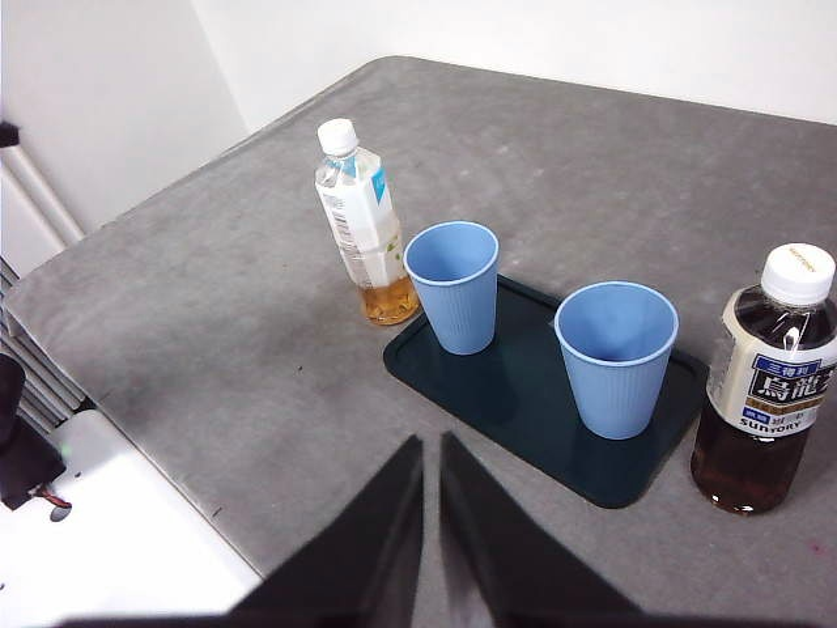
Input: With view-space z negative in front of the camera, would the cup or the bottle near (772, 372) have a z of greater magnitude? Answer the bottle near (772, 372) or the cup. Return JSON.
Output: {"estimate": "the cup"}
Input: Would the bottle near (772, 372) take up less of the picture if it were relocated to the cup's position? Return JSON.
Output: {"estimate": "yes"}
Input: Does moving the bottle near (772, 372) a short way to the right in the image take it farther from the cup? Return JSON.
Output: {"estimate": "yes"}
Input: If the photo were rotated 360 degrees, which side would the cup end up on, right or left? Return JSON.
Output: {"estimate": "right"}
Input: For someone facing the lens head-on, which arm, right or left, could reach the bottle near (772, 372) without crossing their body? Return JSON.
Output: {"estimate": "left"}
